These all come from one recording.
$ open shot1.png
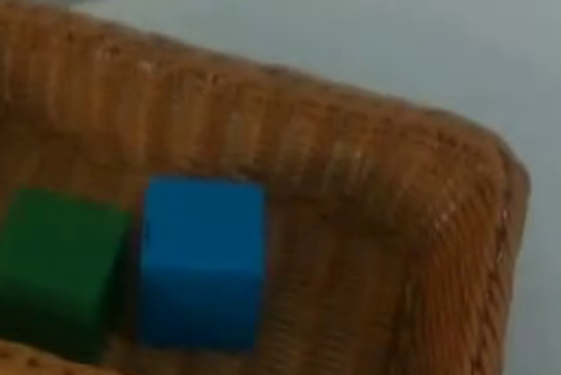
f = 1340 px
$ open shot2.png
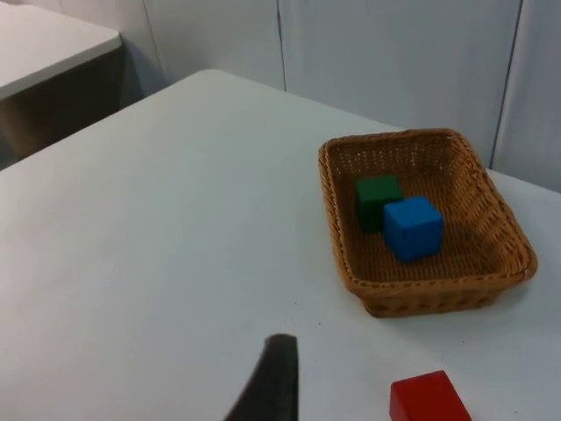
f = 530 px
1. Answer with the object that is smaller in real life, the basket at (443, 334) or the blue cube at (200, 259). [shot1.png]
The blue cube
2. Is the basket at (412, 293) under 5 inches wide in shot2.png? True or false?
False
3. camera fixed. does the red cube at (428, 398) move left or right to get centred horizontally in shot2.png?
Left
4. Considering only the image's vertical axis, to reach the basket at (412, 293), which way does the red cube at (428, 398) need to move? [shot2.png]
Up
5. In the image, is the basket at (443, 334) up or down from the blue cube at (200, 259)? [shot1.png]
Down
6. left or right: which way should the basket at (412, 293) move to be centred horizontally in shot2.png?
Left
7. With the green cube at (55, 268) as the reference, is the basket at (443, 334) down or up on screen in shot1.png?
Down
